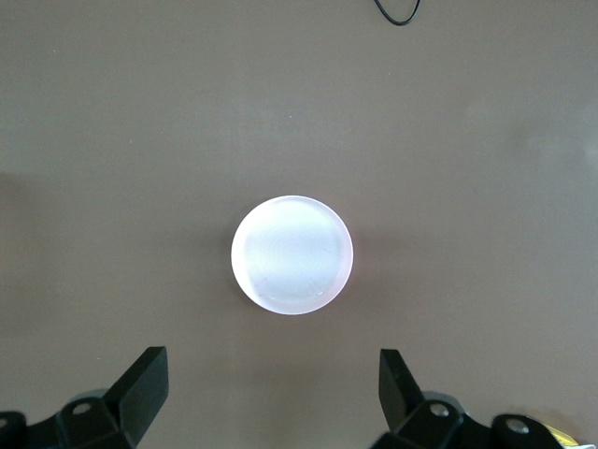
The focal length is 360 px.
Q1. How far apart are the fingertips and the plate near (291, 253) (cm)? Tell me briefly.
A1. The separation between the fingertips and the plate near (291, 253) measures 39.5 cm.

